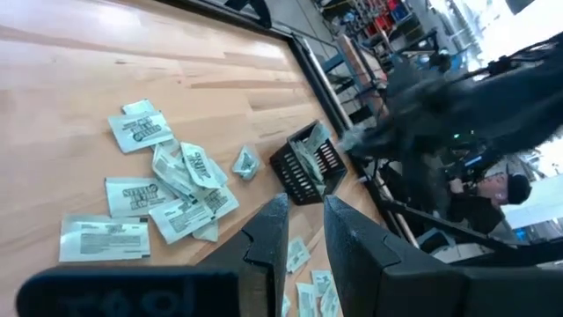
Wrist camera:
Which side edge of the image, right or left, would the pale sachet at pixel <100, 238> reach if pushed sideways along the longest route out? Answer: Right.
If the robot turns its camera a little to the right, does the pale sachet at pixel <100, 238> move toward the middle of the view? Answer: No.
